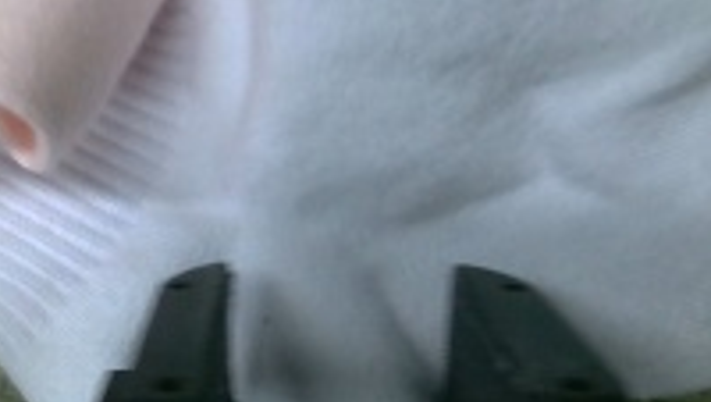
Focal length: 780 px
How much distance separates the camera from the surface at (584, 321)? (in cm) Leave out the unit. 9.0
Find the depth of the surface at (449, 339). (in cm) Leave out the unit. 9.3
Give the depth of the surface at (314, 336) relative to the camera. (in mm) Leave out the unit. 92
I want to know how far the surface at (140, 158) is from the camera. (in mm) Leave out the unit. 113
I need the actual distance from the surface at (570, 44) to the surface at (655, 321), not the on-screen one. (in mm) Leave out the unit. 32
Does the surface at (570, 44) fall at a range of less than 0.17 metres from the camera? yes
